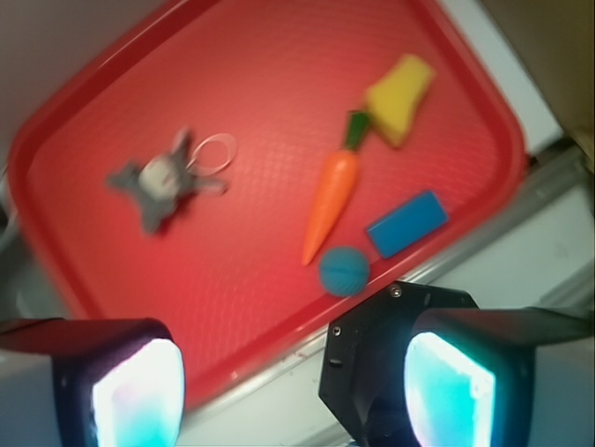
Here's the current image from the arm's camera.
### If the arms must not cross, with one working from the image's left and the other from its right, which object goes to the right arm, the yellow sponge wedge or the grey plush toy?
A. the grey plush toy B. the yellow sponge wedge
B

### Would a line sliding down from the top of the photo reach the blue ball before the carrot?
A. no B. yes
A

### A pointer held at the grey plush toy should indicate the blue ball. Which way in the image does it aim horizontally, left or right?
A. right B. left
A

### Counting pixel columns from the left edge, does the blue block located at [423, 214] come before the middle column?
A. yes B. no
B

